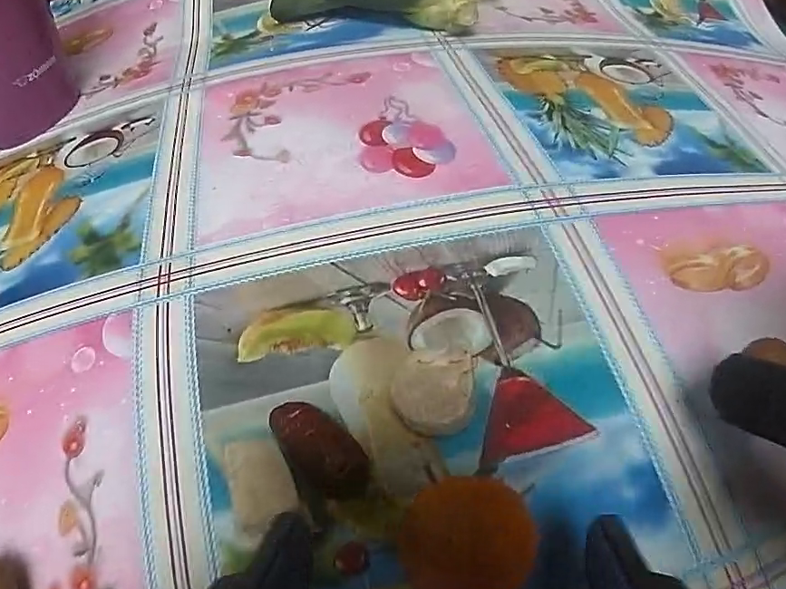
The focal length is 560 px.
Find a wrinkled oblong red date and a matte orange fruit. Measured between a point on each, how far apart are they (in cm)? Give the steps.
Wrinkled oblong red date: at (319, 452), depth ≈ 14.6 cm
Matte orange fruit: at (466, 543), depth ≈ 11.5 cm
Offset in the image plane ≈ 4.1 cm
Depth offset = 14.6 − 11.5 = 3.1 cm
Straight-line distance = √(offset in the image plane² + depth offset²) = √(4.1² + 3.1²) = 5.1 cm
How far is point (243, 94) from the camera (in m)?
0.240
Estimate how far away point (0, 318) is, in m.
0.164
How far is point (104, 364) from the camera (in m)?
0.157
